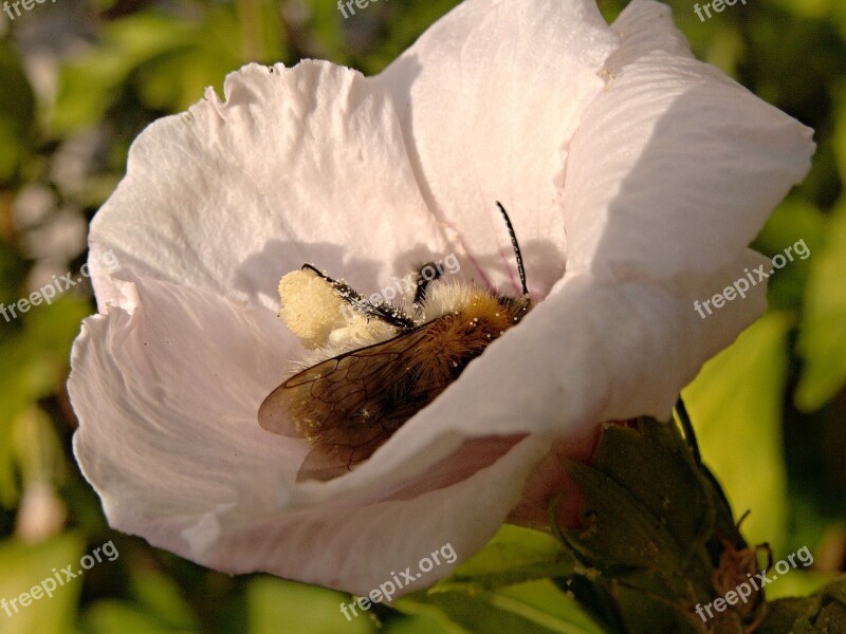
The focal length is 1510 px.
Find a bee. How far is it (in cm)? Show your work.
Position in the image: (379, 357)
Opposite edges: (267, 429), (522, 264)
Apparent size = sqrt((522 - 267)^2 + (429 - 264)^2) = 304 px
Actual size: about 1.8 cm
Distance = focal length * actual size / apparent size = 1510 * 1.8 / 304 = 8.9 cm
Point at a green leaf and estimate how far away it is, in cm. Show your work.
Position in the image: (748, 425)
Opposite edges: (743, 332), (754, 541)
Apparent size = sqrt((754 - 743)^2 + (541 - 332)^2) = 209 px
Actual size: about 1.7 cm
Distance = focal length * actual size / apparent size = 1510 * 1.7 / 209 = 12.3 cm
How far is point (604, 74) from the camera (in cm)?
9.2
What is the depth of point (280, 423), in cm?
8.9
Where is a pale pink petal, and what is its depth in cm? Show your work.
Position in the image: (242, 468)
Opposite edges: (73, 371), (475, 548)
Apparent size = sqrt((475 - 73)^2 + (548 - 371)^2) = 439 px
Actual size: about 2.5 cm
Distance = focal length * actual size / apparent size = 1510 * 2.5 / 439 = 8.6 cm
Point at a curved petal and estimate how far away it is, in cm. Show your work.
Position in the image: (564, 369)
Opposite edges: (293, 500), (762, 284)
Apparent size = sqrt((762 - 293)^2 + (500 - 284)^2) = 516 px
Actual size: about 2.6 cm
Distance = focal length * actual size / apparent size = 1510 * 2.6 / 516 = 7.6 cm
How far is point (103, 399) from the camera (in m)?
0.09
